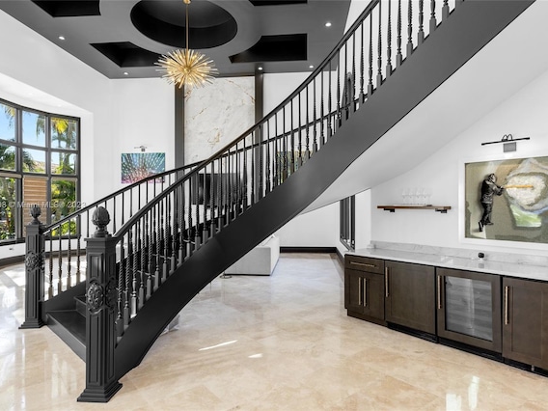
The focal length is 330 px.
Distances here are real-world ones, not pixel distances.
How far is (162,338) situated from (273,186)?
213 cm

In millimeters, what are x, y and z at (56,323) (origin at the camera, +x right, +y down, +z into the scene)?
(-2535, 1377, 3860)

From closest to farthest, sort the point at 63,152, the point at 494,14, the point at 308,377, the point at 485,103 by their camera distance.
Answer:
the point at 494,14 < the point at 308,377 < the point at 485,103 < the point at 63,152

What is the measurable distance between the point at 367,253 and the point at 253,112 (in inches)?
253

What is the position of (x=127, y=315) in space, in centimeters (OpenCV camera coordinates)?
(-141, 105, 319)

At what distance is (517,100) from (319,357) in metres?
3.36

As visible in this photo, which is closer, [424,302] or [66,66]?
[424,302]

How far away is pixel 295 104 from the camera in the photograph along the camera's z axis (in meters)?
8.85

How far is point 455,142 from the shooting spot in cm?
409

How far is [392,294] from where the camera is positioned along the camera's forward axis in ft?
13.2

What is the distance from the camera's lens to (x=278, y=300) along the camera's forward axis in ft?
17.0

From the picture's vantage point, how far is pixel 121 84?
9999mm

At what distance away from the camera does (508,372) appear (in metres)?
3.01

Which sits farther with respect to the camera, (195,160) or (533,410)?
(195,160)

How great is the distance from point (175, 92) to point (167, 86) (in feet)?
1.13

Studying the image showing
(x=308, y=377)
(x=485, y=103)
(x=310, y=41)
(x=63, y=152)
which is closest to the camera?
(x=308, y=377)

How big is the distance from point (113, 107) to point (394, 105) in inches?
370

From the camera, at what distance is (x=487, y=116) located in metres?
3.77

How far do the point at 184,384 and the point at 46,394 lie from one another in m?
1.07

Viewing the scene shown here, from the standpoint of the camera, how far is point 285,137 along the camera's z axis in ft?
12.2

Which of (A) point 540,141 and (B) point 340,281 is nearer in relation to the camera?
(A) point 540,141

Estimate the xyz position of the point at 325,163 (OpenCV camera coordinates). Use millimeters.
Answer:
(536, -436, 3472)

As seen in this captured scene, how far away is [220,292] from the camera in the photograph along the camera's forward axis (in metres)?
5.67
